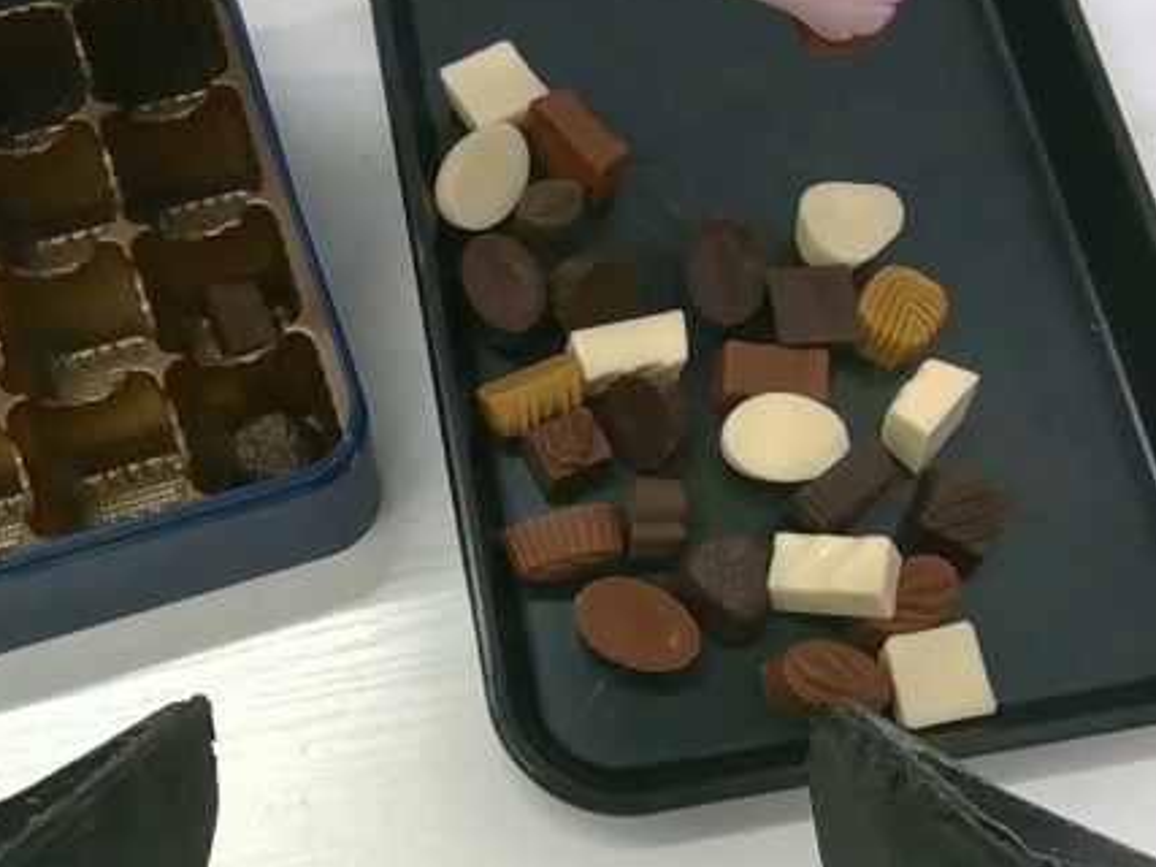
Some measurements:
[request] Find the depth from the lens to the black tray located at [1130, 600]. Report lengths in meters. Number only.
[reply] 0.363
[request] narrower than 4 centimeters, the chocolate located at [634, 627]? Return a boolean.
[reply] True
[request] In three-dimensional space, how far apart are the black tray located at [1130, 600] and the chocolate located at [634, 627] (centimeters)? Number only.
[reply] 16.0
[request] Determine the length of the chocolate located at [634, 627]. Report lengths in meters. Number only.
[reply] 0.038
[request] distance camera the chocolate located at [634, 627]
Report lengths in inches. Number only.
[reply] 13.2
